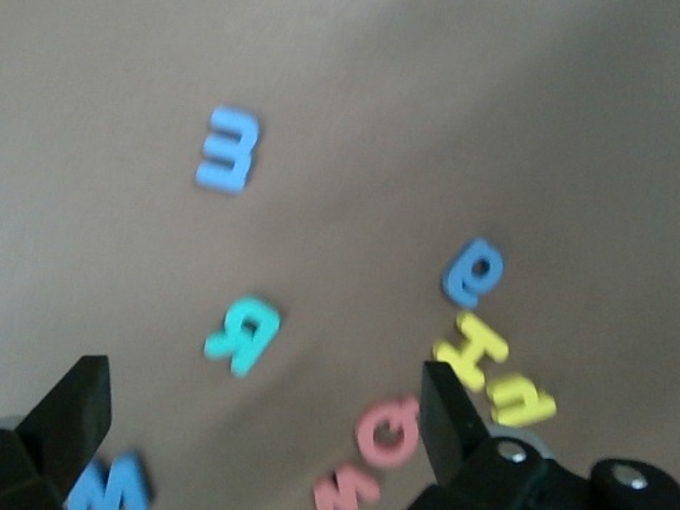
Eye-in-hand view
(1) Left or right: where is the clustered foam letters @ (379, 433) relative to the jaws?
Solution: Right.
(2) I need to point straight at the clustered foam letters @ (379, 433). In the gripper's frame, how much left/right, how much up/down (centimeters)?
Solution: Right by 5.3 centimeters, down by 8.2 centimeters.
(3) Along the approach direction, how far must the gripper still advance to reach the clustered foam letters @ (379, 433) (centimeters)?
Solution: 11.6 centimeters.
